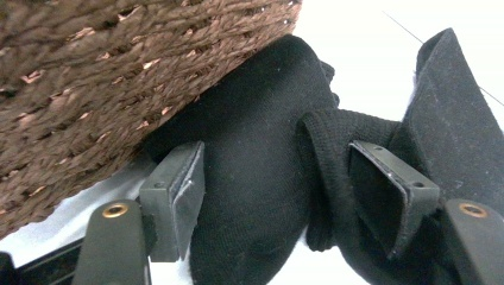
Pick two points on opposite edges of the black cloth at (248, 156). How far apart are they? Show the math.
True span: about 6.1 cm
Edge pixels: (201, 96), (304, 227)
Apparent span = sqrt((304 - 201)^2 + (227 - 96)^2) = 167 px
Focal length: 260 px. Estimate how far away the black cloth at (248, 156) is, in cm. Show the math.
Distance from the camera = focal length * true span / apparent span = 260 * 6.1 / 167 = 9.5 cm
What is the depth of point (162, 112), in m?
0.102
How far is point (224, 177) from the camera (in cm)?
9.1
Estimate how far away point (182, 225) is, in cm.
7.1
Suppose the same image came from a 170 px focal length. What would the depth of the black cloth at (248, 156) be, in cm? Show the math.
Distance from the camera = focal length * true span / apparent span = 170 * 6.1 / 167 = 6.2 cm
